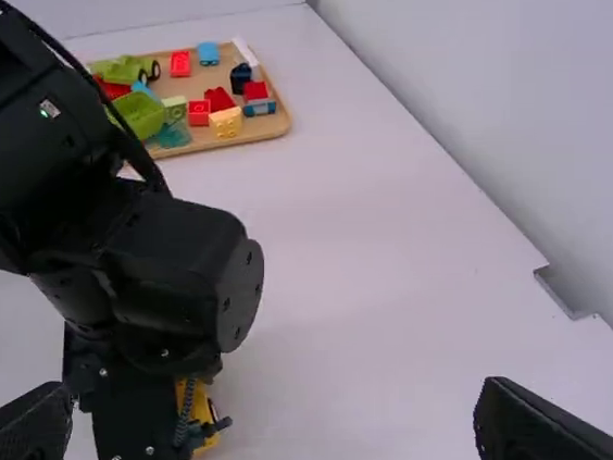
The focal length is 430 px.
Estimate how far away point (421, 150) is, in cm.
59.4
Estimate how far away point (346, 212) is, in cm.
51.6
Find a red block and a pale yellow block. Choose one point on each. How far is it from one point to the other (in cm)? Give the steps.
Red block: at (199, 109), depth ≈ 60.3 cm
Pale yellow block: at (225, 122), depth ≈ 57.5 cm
Gap across the image ≈ 4.8 cm
Depth gap = 60.3 − 57.5 = 2.8 cm
Distance = √(gap across the image² + depth gap²) = √(4.8² + 2.8²) = 5.6 cm
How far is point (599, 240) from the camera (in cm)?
43.9
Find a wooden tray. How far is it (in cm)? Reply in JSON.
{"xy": [262, 127], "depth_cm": 61.4}
